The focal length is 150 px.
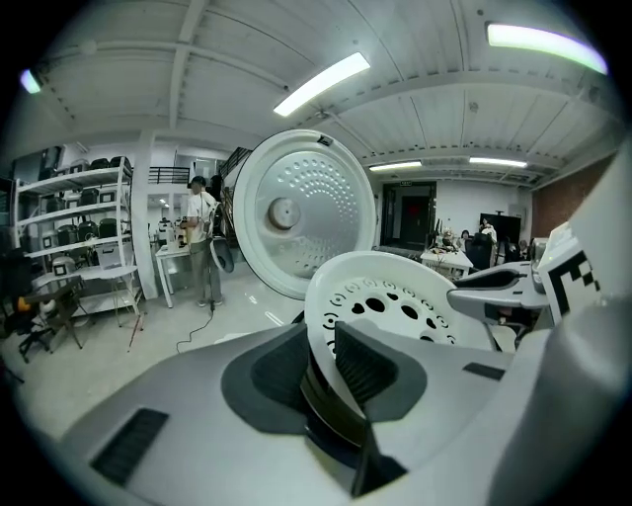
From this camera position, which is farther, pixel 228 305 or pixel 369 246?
pixel 228 305

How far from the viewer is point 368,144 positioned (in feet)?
8.935

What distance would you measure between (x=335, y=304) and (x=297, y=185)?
0.165 metres

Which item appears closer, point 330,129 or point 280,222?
point 280,222

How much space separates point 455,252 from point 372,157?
2.881 m

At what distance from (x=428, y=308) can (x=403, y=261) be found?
0.275 feet

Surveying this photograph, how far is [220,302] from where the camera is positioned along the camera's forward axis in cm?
179.3

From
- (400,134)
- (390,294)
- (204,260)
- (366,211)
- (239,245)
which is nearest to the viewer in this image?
(239,245)

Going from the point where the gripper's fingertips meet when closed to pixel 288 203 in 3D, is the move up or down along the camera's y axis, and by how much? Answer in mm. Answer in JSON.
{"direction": "up", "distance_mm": 117}

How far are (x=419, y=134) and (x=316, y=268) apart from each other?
3.350 metres

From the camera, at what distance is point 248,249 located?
15.8 cm

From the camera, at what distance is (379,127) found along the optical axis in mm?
2070

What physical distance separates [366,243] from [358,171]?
0.144m

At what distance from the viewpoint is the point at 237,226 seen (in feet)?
0.487

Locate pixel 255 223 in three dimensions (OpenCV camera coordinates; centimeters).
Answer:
(-7.5, -3.2, 16.6)

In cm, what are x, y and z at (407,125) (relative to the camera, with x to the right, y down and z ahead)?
(147.7, -211.6, 182.6)

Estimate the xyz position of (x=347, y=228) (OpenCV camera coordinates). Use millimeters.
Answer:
(52, -42, 273)

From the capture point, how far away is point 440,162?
106.95 inches

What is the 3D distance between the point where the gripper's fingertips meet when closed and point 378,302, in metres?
0.084

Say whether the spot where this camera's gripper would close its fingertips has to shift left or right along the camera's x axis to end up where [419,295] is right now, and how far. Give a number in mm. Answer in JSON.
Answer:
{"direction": "right", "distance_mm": 132}

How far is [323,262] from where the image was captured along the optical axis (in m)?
0.244

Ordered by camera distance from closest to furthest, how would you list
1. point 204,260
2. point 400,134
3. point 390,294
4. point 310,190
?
1. point 390,294
2. point 310,190
3. point 204,260
4. point 400,134

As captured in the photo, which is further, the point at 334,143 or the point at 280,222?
the point at 334,143

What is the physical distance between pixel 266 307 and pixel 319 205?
1909 millimetres

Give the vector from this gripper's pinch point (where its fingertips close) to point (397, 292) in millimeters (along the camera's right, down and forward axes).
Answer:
(93, -1, 66)

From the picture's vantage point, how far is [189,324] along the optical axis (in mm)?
1276

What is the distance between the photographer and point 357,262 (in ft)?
0.561
